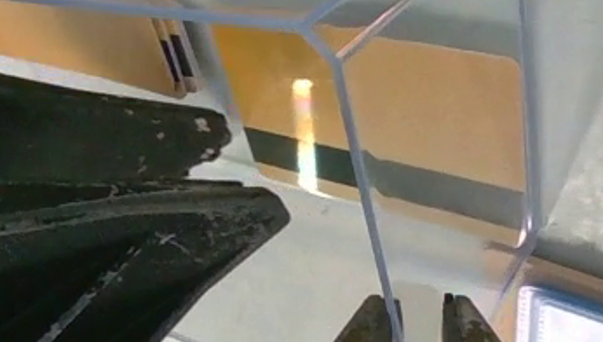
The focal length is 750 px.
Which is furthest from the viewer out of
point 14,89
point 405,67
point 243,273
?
point 243,273

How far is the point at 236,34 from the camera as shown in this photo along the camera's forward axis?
20.5cm

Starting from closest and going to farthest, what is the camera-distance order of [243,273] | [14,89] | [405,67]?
[405,67] < [14,89] < [243,273]

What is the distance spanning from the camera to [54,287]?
17.0cm

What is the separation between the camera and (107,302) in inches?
7.02

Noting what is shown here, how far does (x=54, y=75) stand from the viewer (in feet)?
0.891

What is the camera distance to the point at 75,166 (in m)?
0.211

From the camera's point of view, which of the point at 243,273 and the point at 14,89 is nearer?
the point at 14,89

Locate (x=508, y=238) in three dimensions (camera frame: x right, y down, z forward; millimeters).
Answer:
(54, 17, 189)

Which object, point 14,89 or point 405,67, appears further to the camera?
point 14,89

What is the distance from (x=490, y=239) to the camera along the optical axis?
19.4 cm

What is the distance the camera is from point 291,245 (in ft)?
0.839

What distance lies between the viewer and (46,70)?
0.899 ft

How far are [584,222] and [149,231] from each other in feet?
0.331

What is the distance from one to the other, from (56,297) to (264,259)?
108 millimetres

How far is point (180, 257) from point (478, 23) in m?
0.087

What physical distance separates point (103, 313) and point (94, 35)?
9.8 cm

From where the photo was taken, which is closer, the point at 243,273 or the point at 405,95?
the point at 405,95

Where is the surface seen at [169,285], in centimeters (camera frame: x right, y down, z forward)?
(-3.1, 2.8, 18.6)

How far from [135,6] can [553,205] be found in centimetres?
12.9

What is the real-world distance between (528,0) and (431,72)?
0.105 ft

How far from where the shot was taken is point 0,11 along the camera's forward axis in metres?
0.270

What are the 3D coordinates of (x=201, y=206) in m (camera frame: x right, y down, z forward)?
(-0.022, 0.009, 0.179)
